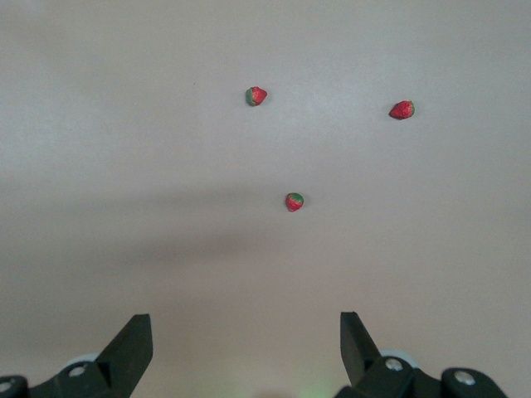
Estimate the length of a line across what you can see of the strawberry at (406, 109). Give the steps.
Physical span ≈ 3.7 cm
Endpoints: (392, 109), (414, 109)
Apparent span = 414 - 392 = 22 px
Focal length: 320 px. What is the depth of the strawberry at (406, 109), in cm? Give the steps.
Distance from the camera = focal length × physical span / apparent span = 320 × 3.7 / 22 = 53.8 cm
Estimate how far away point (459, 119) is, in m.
0.58
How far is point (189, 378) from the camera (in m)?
0.69
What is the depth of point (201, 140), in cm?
59.8
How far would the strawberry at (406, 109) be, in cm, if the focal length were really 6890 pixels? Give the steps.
Distance from the camera = focal length × physical span / apparent span = 6890 × 3.7 / 22 = 1158.8 cm
